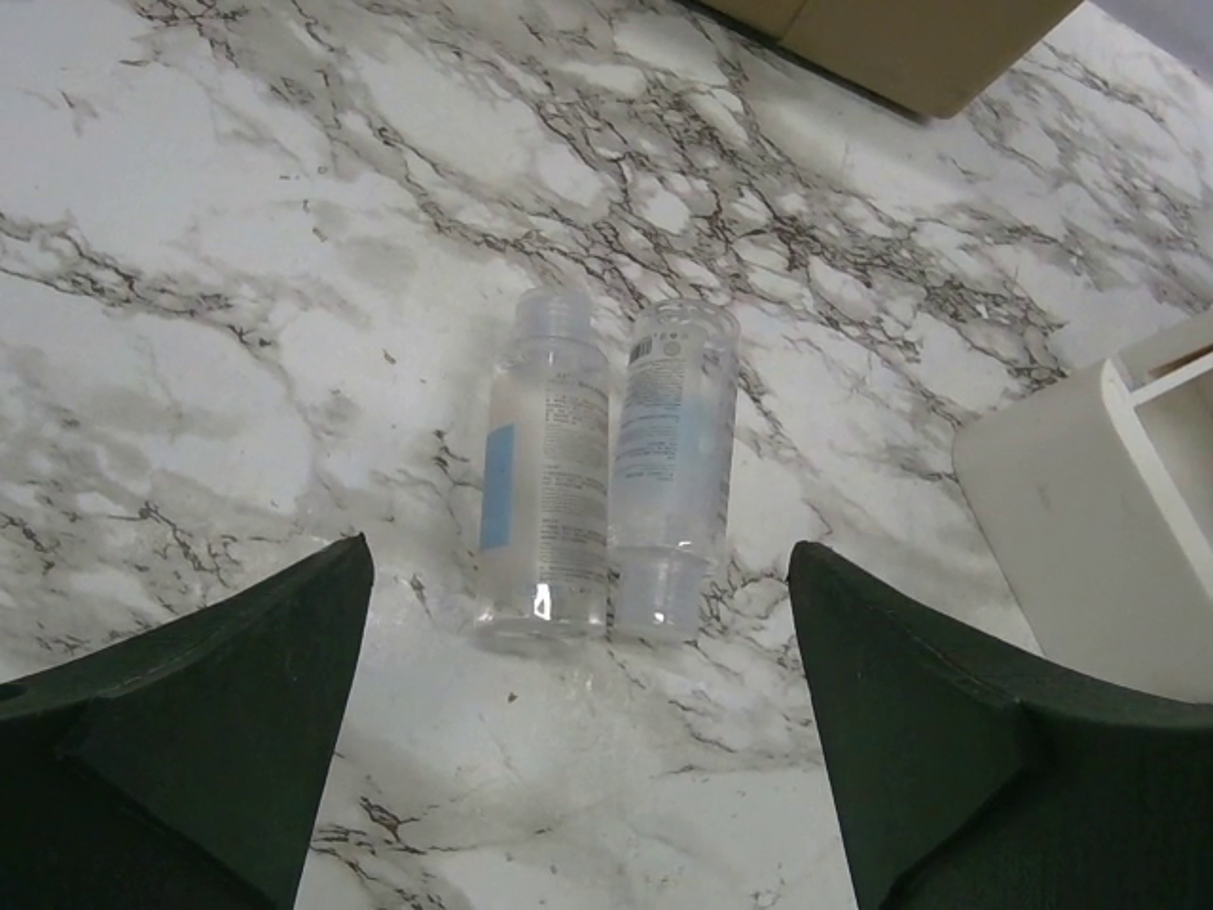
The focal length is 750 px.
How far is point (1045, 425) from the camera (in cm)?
29.0
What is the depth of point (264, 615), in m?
0.103
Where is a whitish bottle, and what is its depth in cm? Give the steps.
Position in the image: (679, 406)
Endpoints: (656, 640), (687, 300)
Apparent span = sqrt((687 - 656)**2 + (640 - 300)**2) = 341 px
Physical span ~ 11.9 cm
Distance = focal length * physical span / apparent span = 750 * 11.9 / 341 = 26.2 cm
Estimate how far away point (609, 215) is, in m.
0.316
